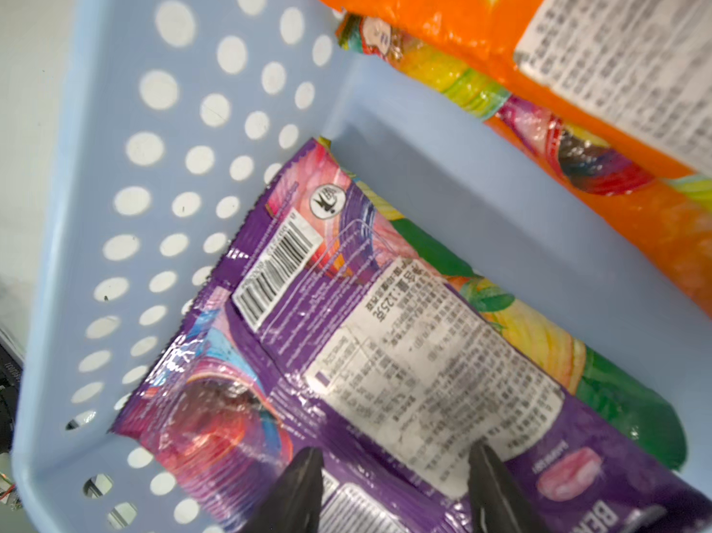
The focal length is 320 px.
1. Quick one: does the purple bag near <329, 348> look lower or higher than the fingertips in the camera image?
Higher
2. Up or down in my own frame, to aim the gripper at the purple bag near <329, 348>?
Up
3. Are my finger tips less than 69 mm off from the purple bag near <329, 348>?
Yes
